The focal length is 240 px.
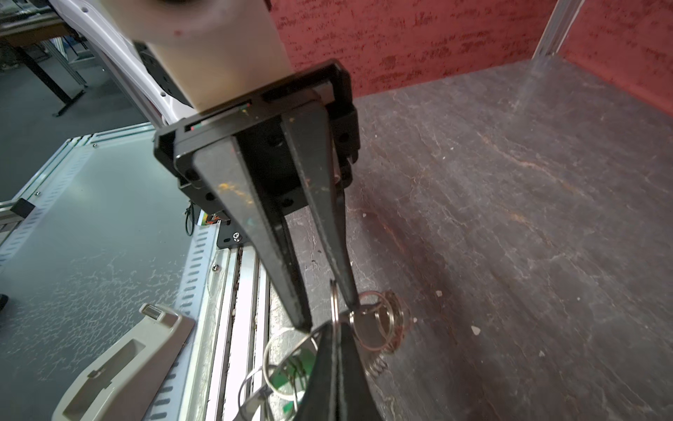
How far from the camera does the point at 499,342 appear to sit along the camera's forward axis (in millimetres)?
249

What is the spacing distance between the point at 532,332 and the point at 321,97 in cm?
30.8

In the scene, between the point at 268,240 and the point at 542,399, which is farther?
the point at 542,399

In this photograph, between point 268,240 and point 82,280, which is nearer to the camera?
point 268,240

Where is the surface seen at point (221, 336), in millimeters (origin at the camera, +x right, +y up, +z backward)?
(-137, -153, -290)

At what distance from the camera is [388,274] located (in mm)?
309

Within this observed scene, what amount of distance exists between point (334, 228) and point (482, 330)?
0.857 feet

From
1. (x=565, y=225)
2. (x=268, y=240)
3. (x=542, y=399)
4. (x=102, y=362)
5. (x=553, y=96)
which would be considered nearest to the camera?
(x=268, y=240)

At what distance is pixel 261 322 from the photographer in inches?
11.60

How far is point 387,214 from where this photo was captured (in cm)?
36.6

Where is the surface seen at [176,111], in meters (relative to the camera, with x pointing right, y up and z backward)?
(-0.185, 0.103, -0.280)

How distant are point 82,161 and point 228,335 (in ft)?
1.996

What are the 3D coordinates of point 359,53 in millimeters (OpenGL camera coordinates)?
(66, 342, -575)

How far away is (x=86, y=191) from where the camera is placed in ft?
1.640

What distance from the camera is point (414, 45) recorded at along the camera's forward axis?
57.9 cm

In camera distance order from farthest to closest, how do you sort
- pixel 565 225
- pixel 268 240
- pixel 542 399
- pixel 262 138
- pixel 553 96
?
pixel 553 96, pixel 565 225, pixel 542 399, pixel 262 138, pixel 268 240

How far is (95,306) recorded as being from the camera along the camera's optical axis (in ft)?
1.102

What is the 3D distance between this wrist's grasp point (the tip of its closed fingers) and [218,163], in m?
0.083

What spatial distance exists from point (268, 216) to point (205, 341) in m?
0.274

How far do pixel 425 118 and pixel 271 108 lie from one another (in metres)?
0.462

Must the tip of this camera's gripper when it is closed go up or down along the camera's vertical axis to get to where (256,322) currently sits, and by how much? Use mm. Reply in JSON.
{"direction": "down", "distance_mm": 91}

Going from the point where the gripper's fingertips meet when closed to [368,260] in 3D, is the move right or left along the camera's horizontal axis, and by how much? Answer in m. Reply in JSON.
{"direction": "right", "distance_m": 0.050}

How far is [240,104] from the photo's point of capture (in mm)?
119

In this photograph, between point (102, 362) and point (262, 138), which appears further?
point (102, 362)

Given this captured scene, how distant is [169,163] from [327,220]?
8.7 centimetres

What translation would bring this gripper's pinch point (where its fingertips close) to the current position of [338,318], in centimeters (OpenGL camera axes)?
(0.3, 0.8, -0.1)

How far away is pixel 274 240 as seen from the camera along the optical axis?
9.3 cm
